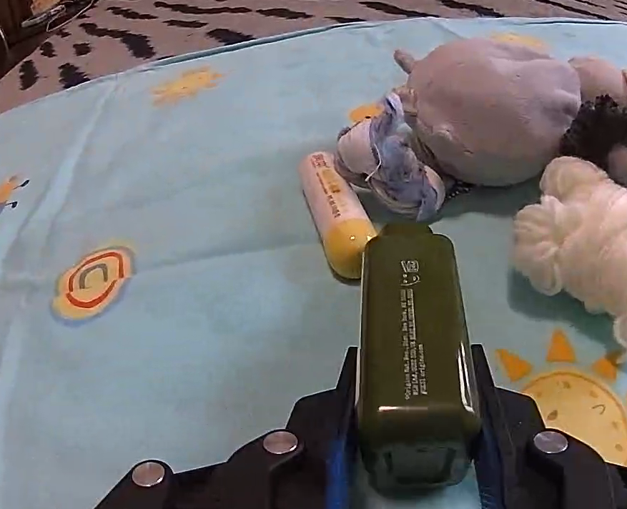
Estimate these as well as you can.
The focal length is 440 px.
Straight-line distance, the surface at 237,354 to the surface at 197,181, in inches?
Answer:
Estimated: 4.4 in.
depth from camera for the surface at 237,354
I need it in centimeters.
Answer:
14.2 cm from the camera.
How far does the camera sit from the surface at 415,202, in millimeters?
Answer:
It's about 174 mm away.
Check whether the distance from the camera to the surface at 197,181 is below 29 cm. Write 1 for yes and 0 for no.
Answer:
1
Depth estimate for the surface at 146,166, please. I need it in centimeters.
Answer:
Depth: 24.4 cm.
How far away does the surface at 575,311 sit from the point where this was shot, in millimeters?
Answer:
It's roughly 133 mm from the lens.
